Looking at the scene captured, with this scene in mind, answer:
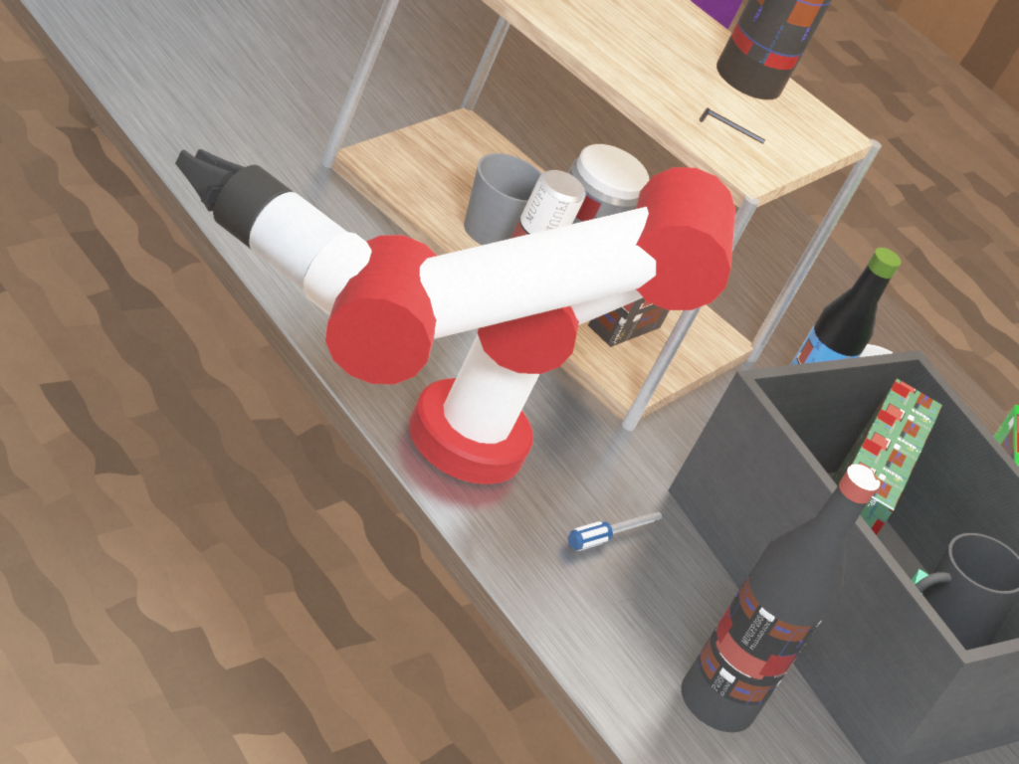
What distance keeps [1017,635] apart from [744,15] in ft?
2.270

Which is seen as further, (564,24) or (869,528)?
(564,24)

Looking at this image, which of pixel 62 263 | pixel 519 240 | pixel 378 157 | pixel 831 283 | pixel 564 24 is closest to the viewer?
pixel 519 240

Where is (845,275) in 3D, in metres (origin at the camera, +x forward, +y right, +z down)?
(2.710, 0.414, -0.132)

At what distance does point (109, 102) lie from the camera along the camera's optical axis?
2409 mm

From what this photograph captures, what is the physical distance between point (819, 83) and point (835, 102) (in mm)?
65

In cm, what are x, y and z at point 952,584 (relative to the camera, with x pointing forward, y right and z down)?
(206.9, 41.8, 19.1)

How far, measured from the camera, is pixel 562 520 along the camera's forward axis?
85.33 inches

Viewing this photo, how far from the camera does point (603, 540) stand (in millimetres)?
2147

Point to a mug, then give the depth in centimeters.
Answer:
[973, 587], 205.4 centimeters

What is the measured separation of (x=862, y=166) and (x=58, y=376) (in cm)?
118.9

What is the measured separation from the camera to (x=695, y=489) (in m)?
2.230

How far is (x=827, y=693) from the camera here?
2.101 m

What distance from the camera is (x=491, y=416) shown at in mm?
2132

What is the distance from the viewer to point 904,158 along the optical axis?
431.1cm

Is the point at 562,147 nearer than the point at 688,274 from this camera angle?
No

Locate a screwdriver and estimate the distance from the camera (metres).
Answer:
(604, 531), 2.147 metres

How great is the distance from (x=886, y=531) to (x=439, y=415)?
0.521 meters

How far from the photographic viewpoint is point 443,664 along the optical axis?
282.4 cm
